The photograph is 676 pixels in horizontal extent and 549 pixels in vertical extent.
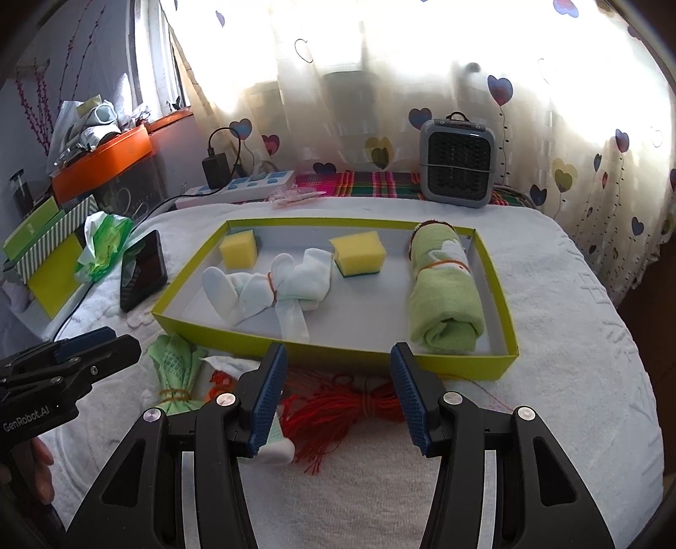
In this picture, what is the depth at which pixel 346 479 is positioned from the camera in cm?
11.8

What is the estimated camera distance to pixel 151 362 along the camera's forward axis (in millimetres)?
186

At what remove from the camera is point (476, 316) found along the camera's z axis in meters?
0.144

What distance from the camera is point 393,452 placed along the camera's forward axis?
0.128m

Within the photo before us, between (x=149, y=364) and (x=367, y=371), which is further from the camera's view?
(x=149, y=364)

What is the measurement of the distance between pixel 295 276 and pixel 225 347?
0.253 ft

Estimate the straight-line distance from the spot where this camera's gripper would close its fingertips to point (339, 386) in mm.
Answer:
32

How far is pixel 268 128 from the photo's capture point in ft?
1.499

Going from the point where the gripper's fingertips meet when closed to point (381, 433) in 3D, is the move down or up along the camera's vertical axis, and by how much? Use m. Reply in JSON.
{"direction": "down", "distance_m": 0.055}

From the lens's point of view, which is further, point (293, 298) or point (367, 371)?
point (293, 298)

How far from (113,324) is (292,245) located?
240 mm

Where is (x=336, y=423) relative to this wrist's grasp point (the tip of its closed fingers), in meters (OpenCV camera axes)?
(-0.001, 0.044, 0.004)

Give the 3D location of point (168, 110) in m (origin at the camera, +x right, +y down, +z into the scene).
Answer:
(-0.430, -0.443, 0.452)

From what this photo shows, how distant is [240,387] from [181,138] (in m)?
0.640

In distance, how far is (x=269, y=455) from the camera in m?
0.104

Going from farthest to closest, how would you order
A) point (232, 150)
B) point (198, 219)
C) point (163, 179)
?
point (163, 179), point (232, 150), point (198, 219)

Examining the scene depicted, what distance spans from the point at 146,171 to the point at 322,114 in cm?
45.6

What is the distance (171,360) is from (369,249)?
0.185 m

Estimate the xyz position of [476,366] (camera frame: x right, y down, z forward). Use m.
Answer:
(0.087, 0.052, 0.138)

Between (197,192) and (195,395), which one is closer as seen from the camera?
(195,395)

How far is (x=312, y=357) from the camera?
0.158 m

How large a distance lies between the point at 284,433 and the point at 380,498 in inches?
2.65

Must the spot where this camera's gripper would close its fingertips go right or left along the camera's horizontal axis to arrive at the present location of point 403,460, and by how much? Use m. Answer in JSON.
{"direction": "right", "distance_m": 0.038}

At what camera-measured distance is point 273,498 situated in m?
0.110

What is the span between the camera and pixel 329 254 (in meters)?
0.232

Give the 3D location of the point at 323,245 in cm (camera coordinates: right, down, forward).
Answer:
(-1.3, -3.9, 27.3)

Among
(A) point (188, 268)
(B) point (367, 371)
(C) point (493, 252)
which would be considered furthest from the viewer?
(C) point (493, 252)
